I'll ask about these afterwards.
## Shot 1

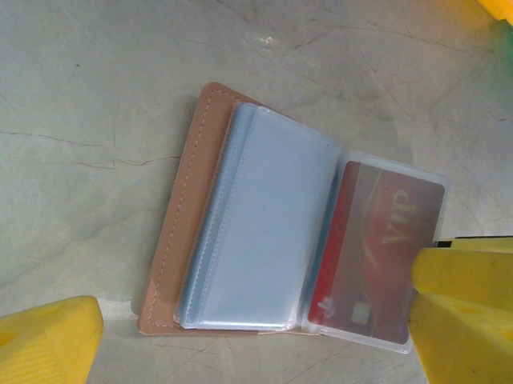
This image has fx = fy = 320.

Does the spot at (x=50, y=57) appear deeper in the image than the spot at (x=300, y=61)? No.
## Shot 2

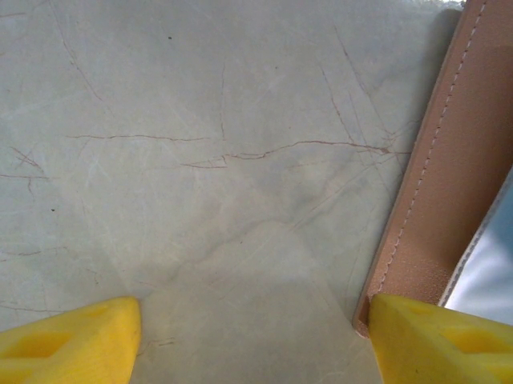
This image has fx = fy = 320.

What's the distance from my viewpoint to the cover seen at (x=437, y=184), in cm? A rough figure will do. 9 centimetres.
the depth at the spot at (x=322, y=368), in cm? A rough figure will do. 10 centimetres.
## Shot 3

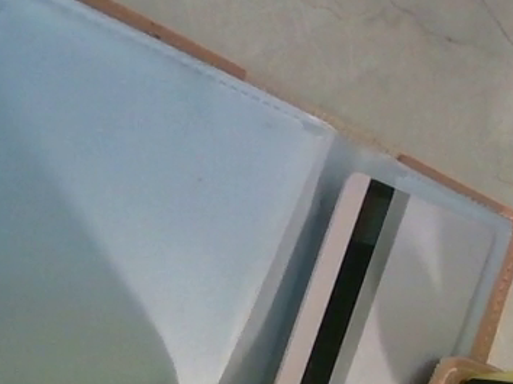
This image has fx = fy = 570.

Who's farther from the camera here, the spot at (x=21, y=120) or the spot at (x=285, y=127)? The spot at (x=285, y=127).
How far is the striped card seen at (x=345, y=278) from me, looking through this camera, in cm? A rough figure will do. 10 centimetres.
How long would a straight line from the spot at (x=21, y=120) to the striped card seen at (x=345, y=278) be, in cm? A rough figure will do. 6 centimetres.
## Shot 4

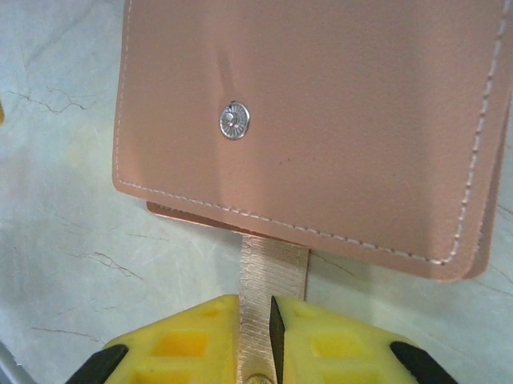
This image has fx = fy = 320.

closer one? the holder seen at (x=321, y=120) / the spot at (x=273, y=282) The holder seen at (x=321, y=120).
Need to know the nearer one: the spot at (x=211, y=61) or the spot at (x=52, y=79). The spot at (x=211, y=61).
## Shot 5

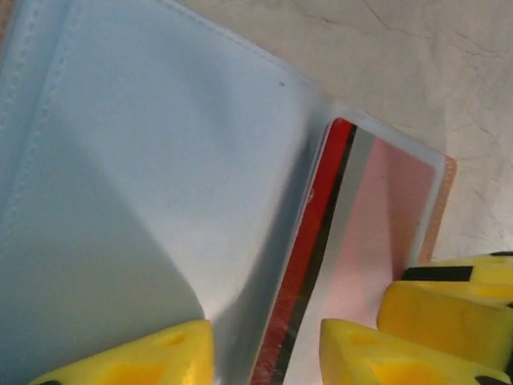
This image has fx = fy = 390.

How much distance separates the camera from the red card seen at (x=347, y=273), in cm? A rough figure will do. 11 centimetres.
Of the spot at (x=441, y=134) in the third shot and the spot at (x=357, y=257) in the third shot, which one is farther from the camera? The spot at (x=441, y=134) in the third shot.
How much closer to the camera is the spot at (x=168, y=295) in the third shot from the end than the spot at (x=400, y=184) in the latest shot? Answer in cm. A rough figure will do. 4 centimetres.
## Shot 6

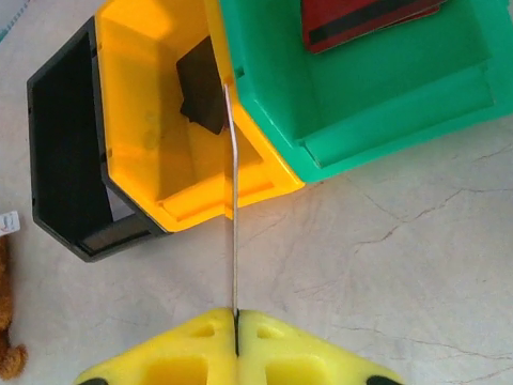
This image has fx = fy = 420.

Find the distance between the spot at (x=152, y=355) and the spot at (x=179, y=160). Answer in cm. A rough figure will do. 27 centimetres.
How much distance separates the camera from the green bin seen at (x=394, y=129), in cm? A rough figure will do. 21 centimetres.
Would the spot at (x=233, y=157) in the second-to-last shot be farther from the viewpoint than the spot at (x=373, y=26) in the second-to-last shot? No.
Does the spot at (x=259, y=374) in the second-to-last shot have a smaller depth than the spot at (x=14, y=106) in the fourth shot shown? Yes.
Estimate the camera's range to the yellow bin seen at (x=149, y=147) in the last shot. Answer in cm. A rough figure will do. 31 centimetres.
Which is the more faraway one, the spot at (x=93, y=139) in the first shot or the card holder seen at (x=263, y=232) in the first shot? The card holder seen at (x=263, y=232) in the first shot.
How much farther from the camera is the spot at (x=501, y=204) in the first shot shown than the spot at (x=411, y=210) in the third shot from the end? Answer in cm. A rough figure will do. 21 centimetres.
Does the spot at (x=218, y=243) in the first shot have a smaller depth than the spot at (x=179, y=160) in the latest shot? Yes.
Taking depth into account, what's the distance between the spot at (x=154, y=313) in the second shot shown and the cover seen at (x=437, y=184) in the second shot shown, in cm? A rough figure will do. 9 centimetres.
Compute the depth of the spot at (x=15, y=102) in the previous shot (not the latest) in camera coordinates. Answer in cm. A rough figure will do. 7 centimetres.
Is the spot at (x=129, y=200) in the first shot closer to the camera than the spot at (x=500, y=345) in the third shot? Yes.
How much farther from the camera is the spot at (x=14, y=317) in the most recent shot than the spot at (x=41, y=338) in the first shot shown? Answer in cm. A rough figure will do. 47 centimetres.
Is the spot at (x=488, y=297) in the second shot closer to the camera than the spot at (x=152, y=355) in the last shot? No.
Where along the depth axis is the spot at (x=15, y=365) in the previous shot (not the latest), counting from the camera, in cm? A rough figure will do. 8 centimetres.
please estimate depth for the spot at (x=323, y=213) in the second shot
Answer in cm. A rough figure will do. 9 centimetres.
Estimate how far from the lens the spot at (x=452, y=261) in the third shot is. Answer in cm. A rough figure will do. 12 centimetres.
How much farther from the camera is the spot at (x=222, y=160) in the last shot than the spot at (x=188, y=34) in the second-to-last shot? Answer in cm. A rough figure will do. 24 centimetres.
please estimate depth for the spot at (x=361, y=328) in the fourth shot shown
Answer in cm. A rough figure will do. 7 centimetres.
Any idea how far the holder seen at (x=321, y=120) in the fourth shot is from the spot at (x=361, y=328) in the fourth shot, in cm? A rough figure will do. 5 centimetres.
